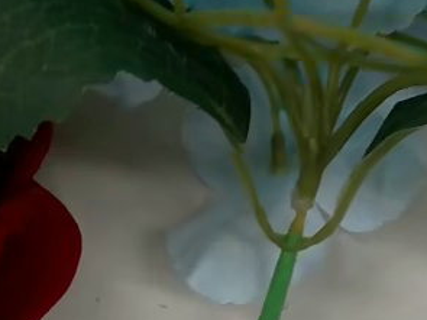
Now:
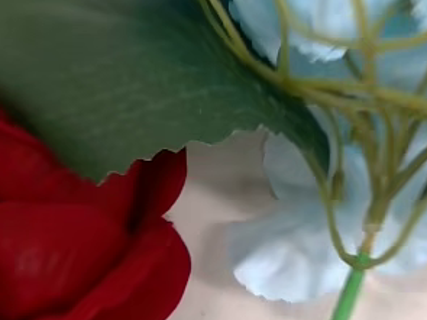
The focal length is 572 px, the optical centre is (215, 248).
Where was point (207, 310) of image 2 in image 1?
[106, 292]
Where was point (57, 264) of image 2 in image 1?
out of view
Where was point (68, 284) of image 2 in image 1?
out of view
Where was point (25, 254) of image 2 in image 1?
out of view
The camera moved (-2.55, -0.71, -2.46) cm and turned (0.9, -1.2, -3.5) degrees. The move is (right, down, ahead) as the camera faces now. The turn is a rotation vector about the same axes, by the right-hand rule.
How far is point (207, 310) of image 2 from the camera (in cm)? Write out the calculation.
In image 1: (106, 292)
Lens distortion: small
Without the rotation = (106, 292) rotated by (-0.9, 1.2, 3.5) degrees = (115, 295)
Disparity in x = 115 − 207 = -92 px
Pixels from centre = 115 − 215 = -100 px
Depth = (focal length × move right − pixels from centre × move ahead) / disparity = (572 × (-2.55) − (-100) × (-2.46)) / (-92) = (-1458.6 − 246) / (-92) = -1704.6 / (-92) = 18.5 cm
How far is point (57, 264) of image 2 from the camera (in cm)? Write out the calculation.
In image 1: out of view, so can't triangulate
Depth ≈ 13.6 cm
